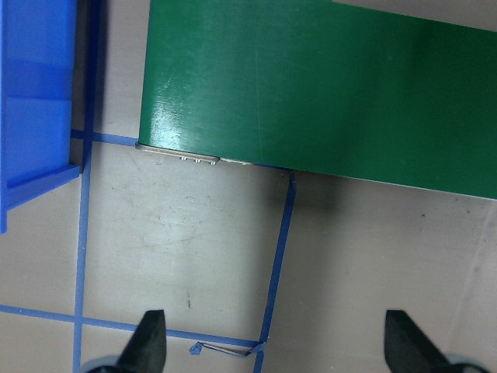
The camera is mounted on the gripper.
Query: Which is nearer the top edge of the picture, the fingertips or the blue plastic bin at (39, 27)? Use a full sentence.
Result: The blue plastic bin at (39, 27) is nearer the top of the picture than the fingertips.
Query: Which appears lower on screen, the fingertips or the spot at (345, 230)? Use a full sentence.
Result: In the image, the fingertips appear lower than the spot at (345, 230).
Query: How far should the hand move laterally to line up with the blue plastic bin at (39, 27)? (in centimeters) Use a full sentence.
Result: The TCP must translate sideways to align with the blue plastic bin at (39, 27), by 19.7 cm left.
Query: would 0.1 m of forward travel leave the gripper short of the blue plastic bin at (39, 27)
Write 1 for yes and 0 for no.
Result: 1
